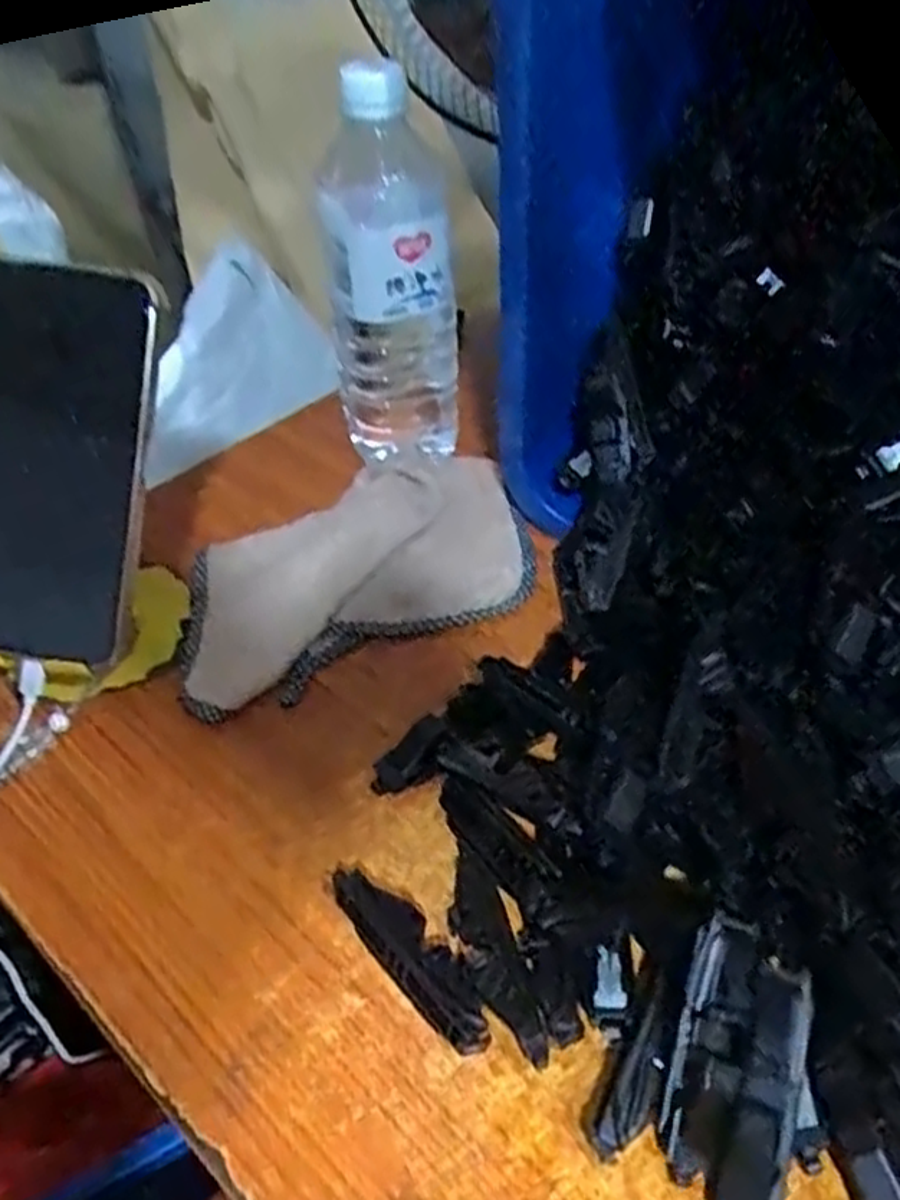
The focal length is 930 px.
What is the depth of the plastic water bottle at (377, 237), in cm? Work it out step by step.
Edges: (367, 60), (410, 460)
True size ≈ 21.7 cm
Apparent size = √((410 − 367)² + (460 − 60)²) = 402 px
Distance from the camera = focal length × true size / apparent size = 930 × 21.7 / 402 = 50.2 cm
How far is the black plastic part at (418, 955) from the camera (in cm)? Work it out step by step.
Edges: (341, 868), (487, 1047)
True size ≈ 8.3 cm
Apparent size = √((487 − 341)² + (1047 − 868)²) = 231 px
Distance from the camera = focal length × true size / apparent size = 930 × 8.3 / 231 = 33.4 cm
